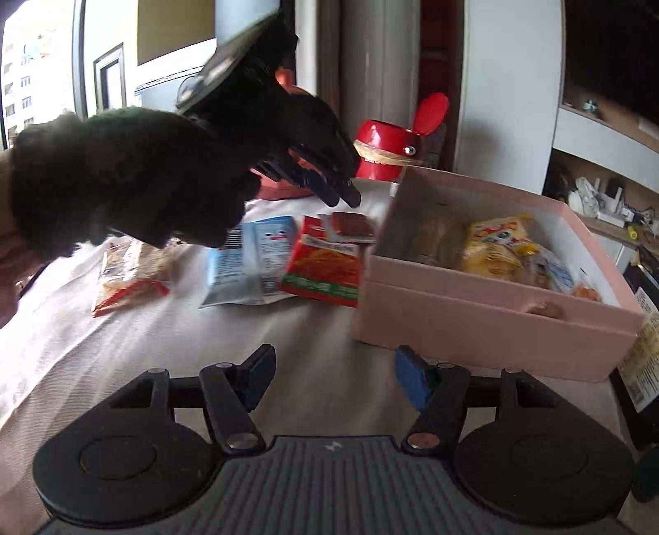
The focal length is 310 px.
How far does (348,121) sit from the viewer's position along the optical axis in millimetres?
1173

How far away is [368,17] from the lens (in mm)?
882

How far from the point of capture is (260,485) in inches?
1.67

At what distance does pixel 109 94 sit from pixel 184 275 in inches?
79.15

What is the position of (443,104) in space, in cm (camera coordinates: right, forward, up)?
(38.2, 90.5, 61.0)

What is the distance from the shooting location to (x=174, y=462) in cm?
4.5

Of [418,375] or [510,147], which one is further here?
[510,147]

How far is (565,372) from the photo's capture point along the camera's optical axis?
162mm

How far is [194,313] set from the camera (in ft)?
0.72

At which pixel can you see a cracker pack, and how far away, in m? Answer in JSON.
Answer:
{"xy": [132, 267], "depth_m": 0.238}

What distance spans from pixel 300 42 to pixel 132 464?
1.18 meters

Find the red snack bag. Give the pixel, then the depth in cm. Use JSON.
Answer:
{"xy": [325, 267], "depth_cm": 24.8}

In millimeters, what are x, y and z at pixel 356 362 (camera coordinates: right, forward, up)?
(14, 188, -53)

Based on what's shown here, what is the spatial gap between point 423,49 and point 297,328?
5.496 feet

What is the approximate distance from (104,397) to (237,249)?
16.9 cm

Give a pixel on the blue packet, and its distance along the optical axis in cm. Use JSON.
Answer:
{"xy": [255, 259], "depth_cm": 25.4}

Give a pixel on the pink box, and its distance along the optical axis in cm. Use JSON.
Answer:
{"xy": [486, 304], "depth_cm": 15.7}

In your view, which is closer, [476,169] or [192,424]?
[192,424]

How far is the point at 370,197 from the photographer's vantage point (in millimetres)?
397

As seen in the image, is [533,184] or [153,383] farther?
[533,184]

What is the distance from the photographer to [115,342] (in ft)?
0.62

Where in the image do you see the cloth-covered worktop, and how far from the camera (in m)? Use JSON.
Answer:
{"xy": [123, 350], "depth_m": 0.184}
